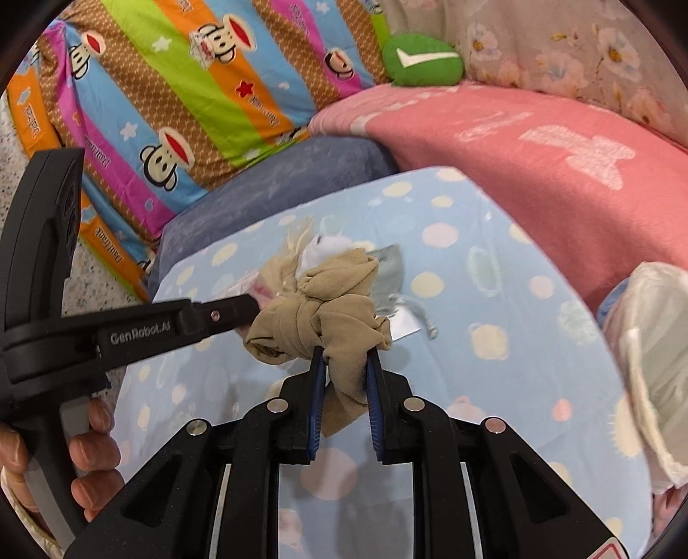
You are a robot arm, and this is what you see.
Check whether the distance from the camera to the surface at 322,275 is below 5.7 cm. Answer: nope
For this image, determine the depth of the surface at 498,296. Tell me briefly. Answer: The camera is 23.3 cm from the surface at 498,296.
Could you estimate how far the surface at 563,278 is from the camera? Tell me briefly. Answer: Approximately 21.8 cm.
